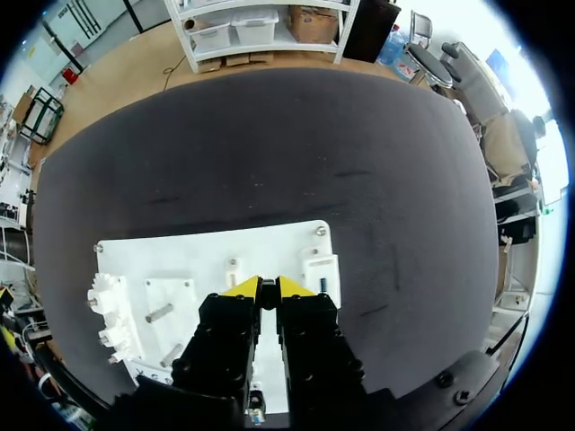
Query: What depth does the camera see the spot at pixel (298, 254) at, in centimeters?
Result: Approximately 17.4 cm
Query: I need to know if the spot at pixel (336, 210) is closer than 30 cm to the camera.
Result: Yes
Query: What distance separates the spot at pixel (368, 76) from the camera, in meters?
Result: Approximately 0.230 m
